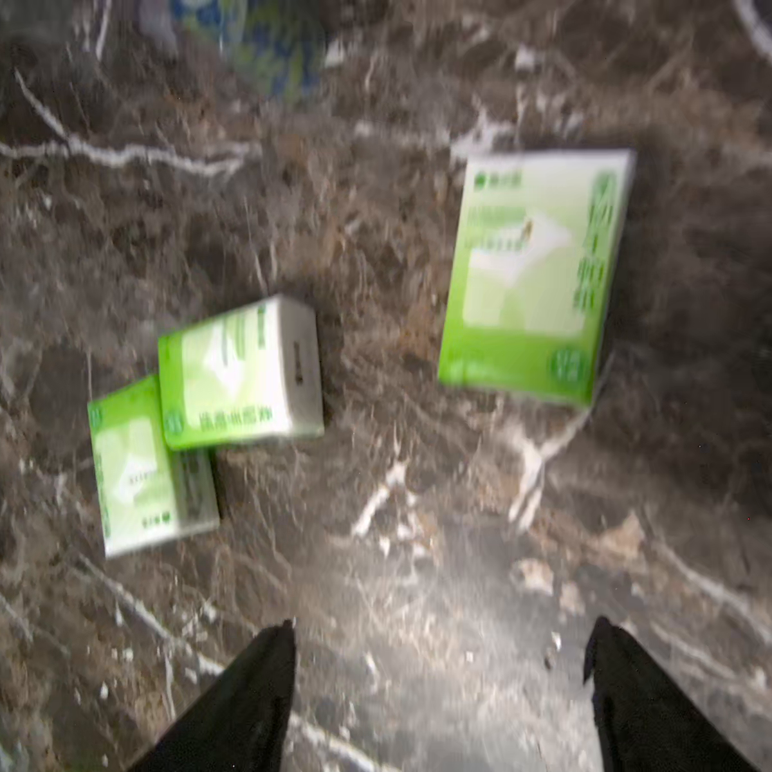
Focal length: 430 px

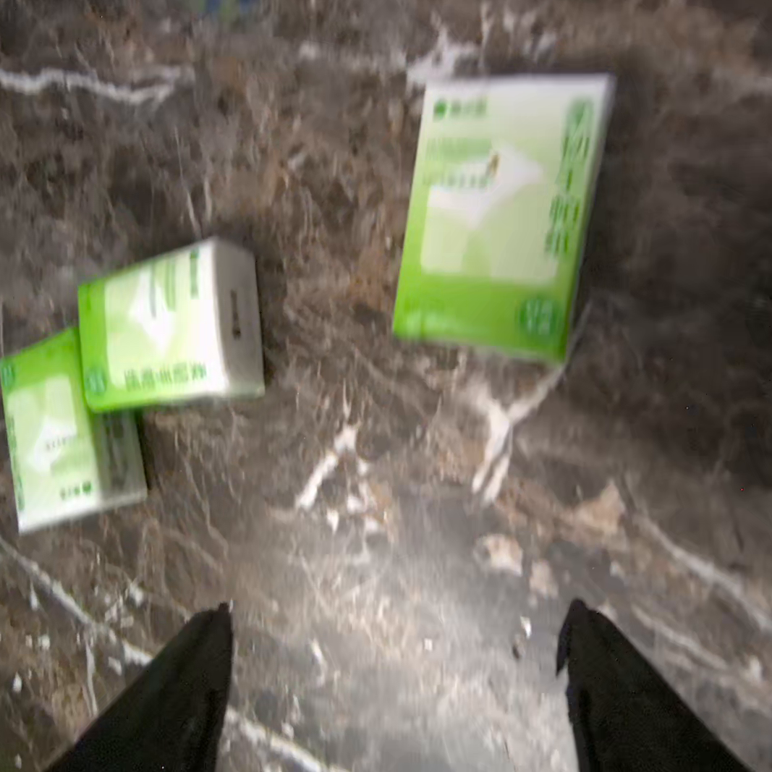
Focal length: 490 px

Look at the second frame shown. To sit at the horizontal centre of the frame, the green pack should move left.
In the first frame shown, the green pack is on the right.
